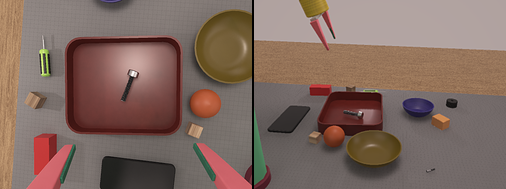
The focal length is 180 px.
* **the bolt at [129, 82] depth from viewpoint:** 14 in.
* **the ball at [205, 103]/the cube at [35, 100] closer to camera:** The ball.
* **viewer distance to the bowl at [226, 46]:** 14 in.
